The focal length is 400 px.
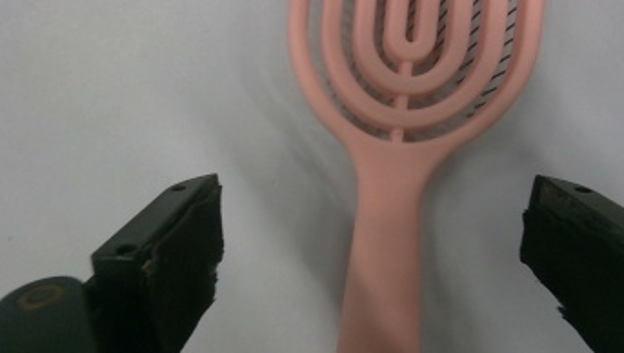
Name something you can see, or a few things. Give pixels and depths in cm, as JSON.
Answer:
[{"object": "brush", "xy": [402, 95], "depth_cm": 11.5}]

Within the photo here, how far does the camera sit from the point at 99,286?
6.4 cm

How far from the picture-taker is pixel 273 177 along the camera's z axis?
0.143 m

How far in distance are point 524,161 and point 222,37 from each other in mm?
119

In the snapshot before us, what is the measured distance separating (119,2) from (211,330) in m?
0.122

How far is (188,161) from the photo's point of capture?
0.143m

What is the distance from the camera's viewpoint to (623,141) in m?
0.141

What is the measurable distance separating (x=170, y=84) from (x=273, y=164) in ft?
0.154

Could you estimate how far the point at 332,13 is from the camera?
0.361ft

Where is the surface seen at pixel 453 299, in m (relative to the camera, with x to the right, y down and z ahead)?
(0.052, 0.045, 0.141)

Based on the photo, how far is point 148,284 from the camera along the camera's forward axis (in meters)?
0.065

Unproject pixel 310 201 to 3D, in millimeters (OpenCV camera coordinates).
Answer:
(0, 9, 143)

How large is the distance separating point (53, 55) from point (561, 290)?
0.563ft

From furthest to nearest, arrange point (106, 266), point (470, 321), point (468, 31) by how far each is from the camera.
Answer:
point (470, 321) → point (468, 31) → point (106, 266)

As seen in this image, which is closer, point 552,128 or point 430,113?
point 430,113

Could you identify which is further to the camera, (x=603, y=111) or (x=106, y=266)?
(x=603, y=111)

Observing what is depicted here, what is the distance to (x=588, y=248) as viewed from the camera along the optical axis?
7.2 cm

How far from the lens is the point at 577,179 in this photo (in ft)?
0.463
